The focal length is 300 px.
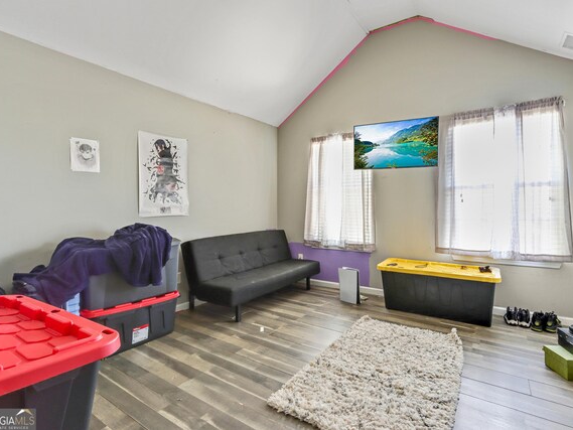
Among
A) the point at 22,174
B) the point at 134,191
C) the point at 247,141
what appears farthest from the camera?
the point at 247,141

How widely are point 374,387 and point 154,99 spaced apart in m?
3.14

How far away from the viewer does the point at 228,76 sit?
3316 millimetres

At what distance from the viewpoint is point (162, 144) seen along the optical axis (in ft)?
10.2

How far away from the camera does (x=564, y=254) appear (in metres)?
2.73

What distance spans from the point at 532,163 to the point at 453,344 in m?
1.92

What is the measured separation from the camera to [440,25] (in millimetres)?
3351

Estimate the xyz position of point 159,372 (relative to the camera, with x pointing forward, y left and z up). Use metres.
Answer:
(2.12, 0.88, -1.09)

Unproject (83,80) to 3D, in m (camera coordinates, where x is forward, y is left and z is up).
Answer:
(2.54, 1.68, 1.12)

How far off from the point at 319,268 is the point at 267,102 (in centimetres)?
236

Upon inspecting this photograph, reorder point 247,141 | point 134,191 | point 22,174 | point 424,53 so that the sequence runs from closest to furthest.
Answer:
point 22,174 < point 134,191 < point 424,53 < point 247,141

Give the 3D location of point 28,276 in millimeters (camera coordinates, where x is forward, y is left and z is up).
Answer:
(2117, 1769, -422)

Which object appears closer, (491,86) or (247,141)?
(491,86)

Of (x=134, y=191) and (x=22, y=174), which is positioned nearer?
(x=22, y=174)

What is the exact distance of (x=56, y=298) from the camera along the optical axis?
206 centimetres

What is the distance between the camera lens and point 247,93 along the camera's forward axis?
3.71 m

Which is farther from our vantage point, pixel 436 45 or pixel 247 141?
pixel 247 141

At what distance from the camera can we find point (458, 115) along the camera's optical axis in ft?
10.6

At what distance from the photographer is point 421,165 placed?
3.49 meters

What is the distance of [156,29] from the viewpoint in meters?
2.54

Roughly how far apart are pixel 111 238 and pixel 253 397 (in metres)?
1.63

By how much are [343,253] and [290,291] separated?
2.93 ft

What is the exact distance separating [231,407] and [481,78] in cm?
376
